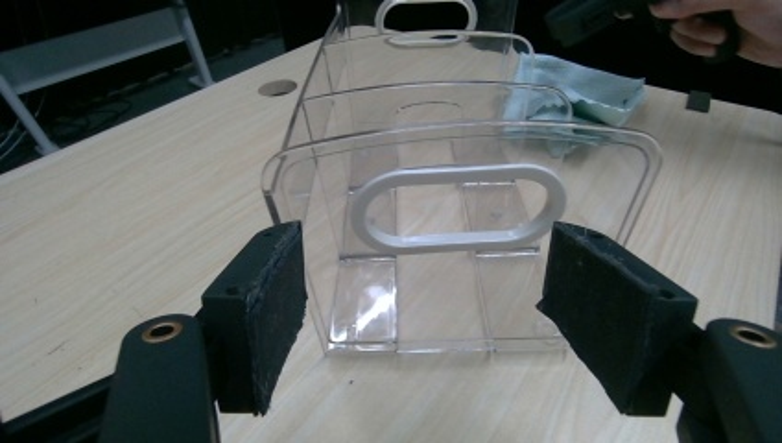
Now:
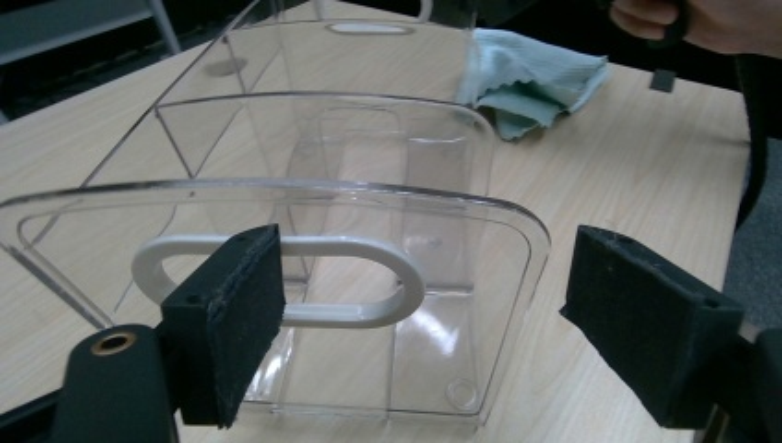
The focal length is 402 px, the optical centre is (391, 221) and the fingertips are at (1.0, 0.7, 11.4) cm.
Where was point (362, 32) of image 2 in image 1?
[417, 44]
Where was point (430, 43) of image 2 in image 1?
[477, 57]
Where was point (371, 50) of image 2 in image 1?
[423, 65]
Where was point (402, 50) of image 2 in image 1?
[452, 65]
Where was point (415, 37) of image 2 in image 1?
[464, 50]
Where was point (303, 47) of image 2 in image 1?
[364, 62]
